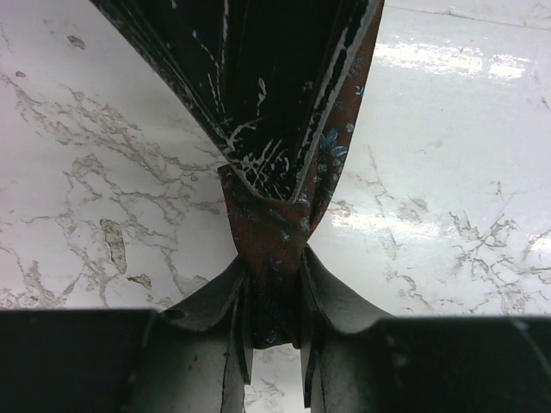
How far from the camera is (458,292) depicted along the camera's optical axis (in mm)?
158

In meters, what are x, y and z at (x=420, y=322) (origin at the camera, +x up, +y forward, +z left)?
(-0.012, 0.034, -0.014)

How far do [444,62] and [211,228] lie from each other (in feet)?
0.390

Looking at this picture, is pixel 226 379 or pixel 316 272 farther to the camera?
pixel 316 272

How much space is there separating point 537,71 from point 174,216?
162 millimetres

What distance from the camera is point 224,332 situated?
0.232 ft

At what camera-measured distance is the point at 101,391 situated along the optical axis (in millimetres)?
31

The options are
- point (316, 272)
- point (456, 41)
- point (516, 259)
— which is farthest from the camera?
point (516, 259)

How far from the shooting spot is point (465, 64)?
0.133 meters

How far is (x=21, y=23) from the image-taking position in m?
0.132

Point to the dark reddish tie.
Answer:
(275, 228)

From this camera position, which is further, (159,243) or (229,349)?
(159,243)

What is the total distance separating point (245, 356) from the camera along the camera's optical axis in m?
0.110

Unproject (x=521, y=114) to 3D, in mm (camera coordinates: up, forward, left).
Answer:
(39, 138, -99)

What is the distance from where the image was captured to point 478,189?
14.6 centimetres

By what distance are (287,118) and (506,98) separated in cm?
11.0

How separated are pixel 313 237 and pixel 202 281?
5.6 cm

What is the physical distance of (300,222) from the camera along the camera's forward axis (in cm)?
12.7
